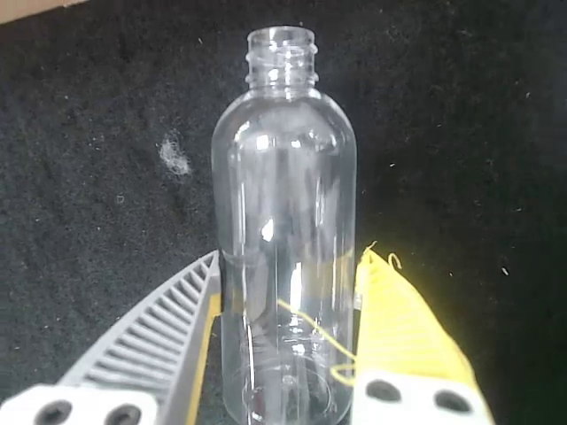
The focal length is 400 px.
pixel (159, 61) z-depth: 0.145 metres.
dist pixel (159, 61) to pixel (170, 227): 0.060 metres.
closest between pixel (102, 143) and pixel (132, 317): Pixel (132, 317).
